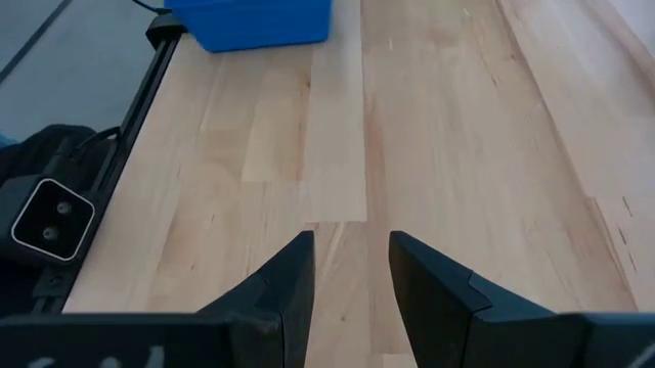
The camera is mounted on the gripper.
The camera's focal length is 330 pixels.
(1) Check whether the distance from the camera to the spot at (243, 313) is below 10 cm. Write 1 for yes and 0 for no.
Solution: 1
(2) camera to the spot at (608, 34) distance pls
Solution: ~28.4 cm
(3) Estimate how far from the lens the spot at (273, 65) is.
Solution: ~31.5 cm
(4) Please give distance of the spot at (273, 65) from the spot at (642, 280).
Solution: ~30.9 cm
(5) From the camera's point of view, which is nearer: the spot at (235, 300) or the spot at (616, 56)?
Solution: the spot at (235, 300)
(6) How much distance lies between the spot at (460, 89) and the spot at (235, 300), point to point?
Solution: ~26.4 cm
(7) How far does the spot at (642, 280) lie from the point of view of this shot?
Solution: ~18.1 cm
